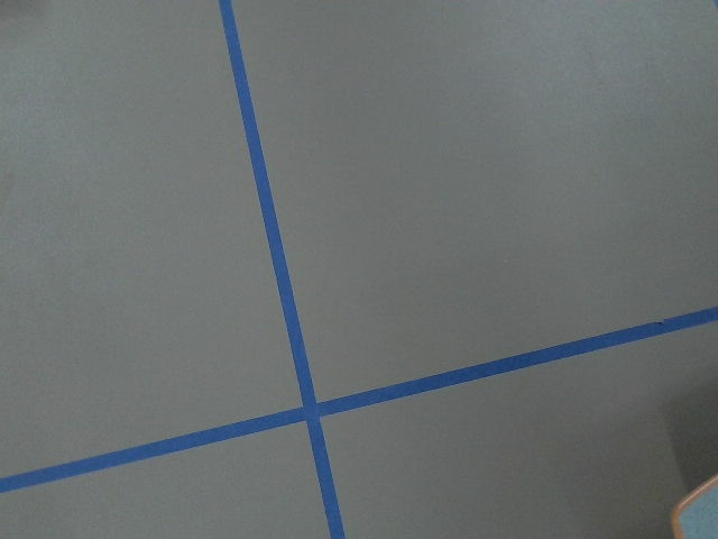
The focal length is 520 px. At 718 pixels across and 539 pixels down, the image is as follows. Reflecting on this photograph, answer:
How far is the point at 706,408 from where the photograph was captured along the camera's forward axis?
1.249ft

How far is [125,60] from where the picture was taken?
1.392 feet

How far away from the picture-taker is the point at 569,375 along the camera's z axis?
38.5cm

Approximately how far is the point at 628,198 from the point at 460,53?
176mm

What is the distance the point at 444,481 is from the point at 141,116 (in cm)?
36.5

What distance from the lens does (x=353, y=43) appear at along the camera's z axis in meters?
0.425

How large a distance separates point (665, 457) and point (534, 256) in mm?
172

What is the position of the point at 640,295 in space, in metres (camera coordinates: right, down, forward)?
(0.212, 0.018, 0.393)

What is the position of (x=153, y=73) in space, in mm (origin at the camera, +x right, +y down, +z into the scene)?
(-167, -161, 422)

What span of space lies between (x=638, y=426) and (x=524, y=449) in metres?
0.086

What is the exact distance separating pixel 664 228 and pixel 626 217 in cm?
3.0

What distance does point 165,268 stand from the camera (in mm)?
399

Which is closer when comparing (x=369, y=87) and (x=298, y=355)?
(x=298, y=355)

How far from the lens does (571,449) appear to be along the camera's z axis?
0.377 metres

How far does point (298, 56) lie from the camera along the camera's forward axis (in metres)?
0.424

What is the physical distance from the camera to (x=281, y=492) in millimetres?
374

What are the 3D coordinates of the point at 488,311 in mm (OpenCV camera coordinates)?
(98, 30, 392)

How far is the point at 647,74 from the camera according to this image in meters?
0.419

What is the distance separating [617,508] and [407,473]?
0.497 feet

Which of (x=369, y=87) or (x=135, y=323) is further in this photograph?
(x=369, y=87)
